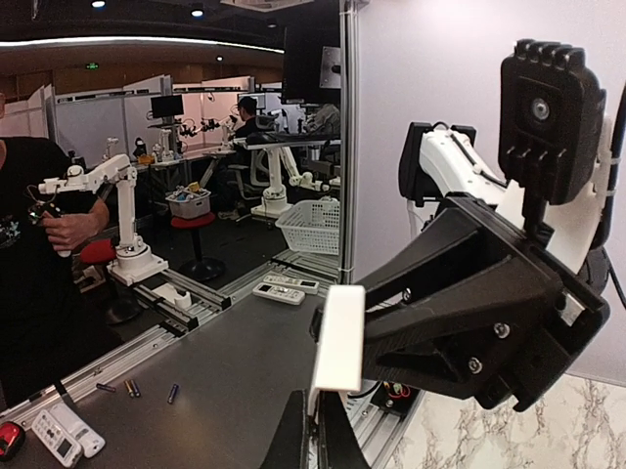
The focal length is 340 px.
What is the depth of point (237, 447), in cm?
44.0
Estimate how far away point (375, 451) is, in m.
0.060
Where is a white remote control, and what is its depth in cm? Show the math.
Position in the image: (279, 293)
Edge pixels: (255, 287), (304, 300)
Apparent size = √((304 - 255)² + (300 - 287)²) = 51 px
True size ≈ 13.1 cm
Depth = focal length · true size / apparent size = 340 · 13.1 / 51 = 87.3 cm
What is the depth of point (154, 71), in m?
4.087
